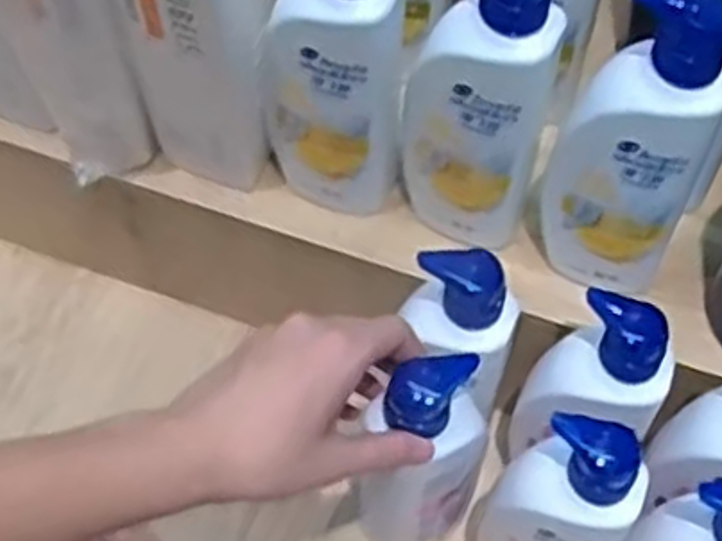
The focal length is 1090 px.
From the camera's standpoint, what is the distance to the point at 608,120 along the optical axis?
1.856 feet

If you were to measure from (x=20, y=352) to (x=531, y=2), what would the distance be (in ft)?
1.594

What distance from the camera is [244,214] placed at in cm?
71.2

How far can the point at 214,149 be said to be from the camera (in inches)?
27.05

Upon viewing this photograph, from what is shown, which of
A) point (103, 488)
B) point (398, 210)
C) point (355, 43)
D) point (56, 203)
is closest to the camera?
point (103, 488)

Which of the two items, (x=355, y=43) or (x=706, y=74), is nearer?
(x=706, y=74)

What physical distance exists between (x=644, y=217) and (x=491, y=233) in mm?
107

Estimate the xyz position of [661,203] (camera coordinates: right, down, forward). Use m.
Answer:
(0.167, -0.037, 0.601)

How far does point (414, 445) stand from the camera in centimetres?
57.9

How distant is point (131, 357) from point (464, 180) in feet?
1.040

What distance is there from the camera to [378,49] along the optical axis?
0.600 meters

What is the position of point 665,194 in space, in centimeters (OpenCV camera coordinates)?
(16.7, -4.2, 59.5)

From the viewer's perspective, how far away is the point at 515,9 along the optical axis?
55.3 cm

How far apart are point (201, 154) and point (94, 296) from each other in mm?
220

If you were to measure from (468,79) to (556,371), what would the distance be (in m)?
0.187

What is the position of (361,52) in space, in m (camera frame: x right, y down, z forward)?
(0.000, -0.118, 0.597)

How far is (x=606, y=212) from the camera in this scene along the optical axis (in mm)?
632

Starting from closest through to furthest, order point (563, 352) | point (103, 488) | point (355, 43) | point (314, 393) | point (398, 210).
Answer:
1. point (103, 488)
2. point (314, 393)
3. point (355, 43)
4. point (563, 352)
5. point (398, 210)

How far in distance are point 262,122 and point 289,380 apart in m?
0.228

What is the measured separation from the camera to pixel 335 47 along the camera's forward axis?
59.5 cm

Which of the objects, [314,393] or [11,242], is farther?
[11,242]

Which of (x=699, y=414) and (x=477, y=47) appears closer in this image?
(x=477, y=47)

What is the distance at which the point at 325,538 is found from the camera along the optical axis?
753mm
